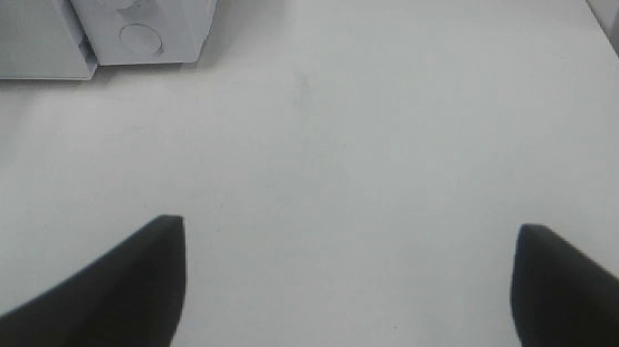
Prompt: Which way should the end effector shift to line up with the round button seen at (137, 38), left or right?
Response: Left.

Prompt: What's the distance from my viewpoint to the round button seen at (137, 38)?
Response: About 50.0 cm.

